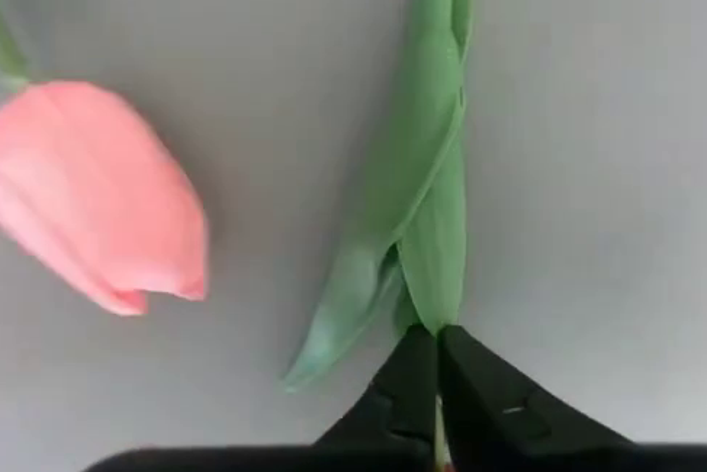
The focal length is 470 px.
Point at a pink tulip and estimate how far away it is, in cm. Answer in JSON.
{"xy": [84, 189], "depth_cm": 8.5}
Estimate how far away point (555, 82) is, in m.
0.101
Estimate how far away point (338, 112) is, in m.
0.102
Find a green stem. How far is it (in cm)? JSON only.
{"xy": [9, 60], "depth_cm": 9.5}
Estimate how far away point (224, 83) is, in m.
0.100
